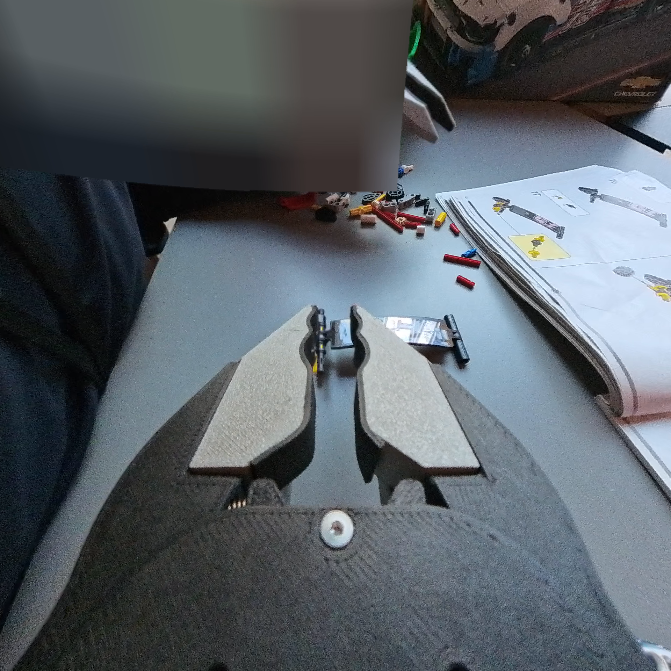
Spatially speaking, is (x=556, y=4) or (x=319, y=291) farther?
(x=556, y=4)

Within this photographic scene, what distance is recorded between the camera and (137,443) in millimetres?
182

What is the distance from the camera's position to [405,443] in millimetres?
69

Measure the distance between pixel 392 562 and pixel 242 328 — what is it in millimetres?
209

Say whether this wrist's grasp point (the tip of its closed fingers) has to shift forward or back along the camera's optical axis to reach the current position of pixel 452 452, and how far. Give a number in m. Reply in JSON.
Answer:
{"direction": "back", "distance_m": 0.085}

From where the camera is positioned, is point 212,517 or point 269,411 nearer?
point 212,517

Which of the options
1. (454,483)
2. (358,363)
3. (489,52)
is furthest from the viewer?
(489,52)

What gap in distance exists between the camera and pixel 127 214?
0.240 m

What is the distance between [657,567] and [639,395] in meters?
0.078

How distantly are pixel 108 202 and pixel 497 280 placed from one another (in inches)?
12.31

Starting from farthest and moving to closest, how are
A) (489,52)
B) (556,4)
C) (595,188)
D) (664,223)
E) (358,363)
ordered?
(489,52) > (556,4) > (595,188) > (664,223) > (358,363)

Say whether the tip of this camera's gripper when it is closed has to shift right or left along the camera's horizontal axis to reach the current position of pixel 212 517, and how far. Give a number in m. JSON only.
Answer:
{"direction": "left", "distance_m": 0.022}

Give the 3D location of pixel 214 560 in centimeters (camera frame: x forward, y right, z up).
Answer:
(4.6, -2.0, -3.7)

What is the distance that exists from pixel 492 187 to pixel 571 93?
0.303 metres

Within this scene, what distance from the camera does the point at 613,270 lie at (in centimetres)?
20.9

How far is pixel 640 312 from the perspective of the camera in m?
0.179

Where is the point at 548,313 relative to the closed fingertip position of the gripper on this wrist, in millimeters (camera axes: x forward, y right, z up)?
(41, 147, 1)

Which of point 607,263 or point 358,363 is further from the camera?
point 607,263

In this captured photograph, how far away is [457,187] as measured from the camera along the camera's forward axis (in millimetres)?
327

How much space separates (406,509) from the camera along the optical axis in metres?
0.053

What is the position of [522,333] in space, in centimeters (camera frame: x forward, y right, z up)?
(20.1, 13.4, 0.1)

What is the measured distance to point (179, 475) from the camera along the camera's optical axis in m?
0.062

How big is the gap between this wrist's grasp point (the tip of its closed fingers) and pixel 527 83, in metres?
0.578

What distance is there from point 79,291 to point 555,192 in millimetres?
436

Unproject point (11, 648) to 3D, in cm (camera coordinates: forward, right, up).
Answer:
(12.9, -14.8, -14.3)

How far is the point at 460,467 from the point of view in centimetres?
6.4

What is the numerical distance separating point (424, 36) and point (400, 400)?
651 mm
